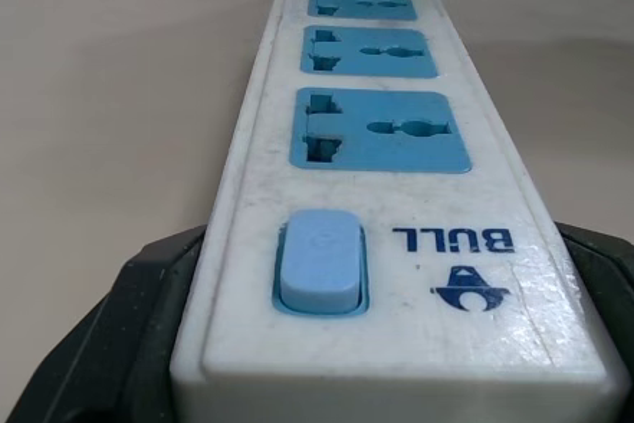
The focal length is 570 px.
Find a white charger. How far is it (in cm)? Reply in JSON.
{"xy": [396, 347], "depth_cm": 7.1}
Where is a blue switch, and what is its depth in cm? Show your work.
Position in the image: (322, 264)
Edge pixels: (281, 262), (363, 262)
Size in the image = 363 − 281 = 82 px
Real size ≈ 1.1 cm
Depth = focal length × real size / size in the image = 570 × 1.1 / 82 = 7.6 cm
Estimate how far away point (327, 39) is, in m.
0.162
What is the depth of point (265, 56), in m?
0.148
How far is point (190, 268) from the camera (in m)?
0.085
